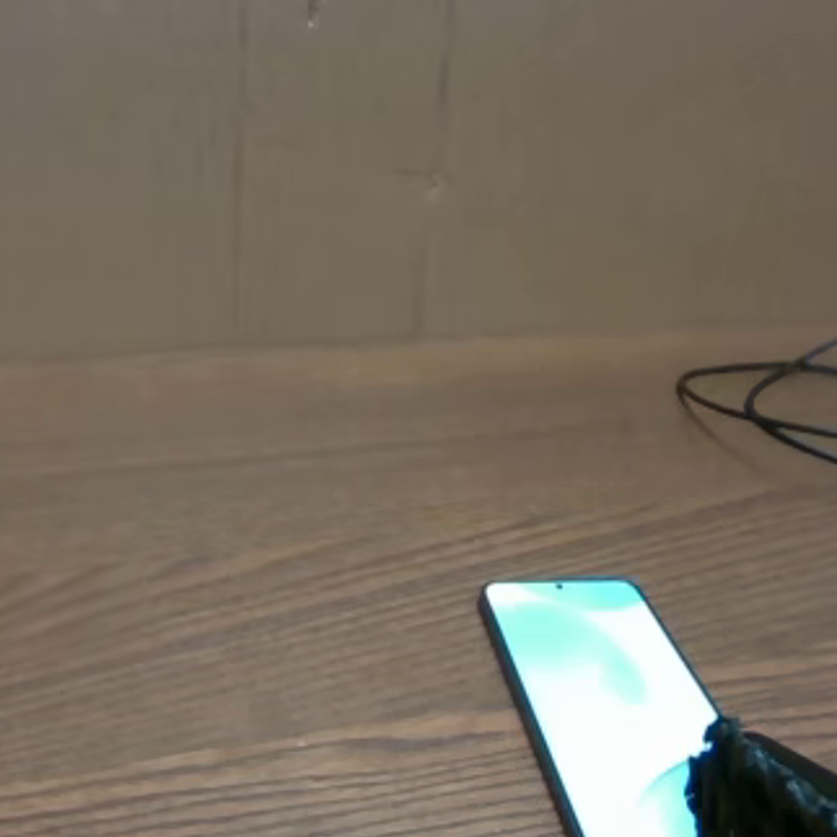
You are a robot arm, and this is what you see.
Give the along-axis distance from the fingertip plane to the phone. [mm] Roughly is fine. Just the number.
191
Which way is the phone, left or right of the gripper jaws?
right
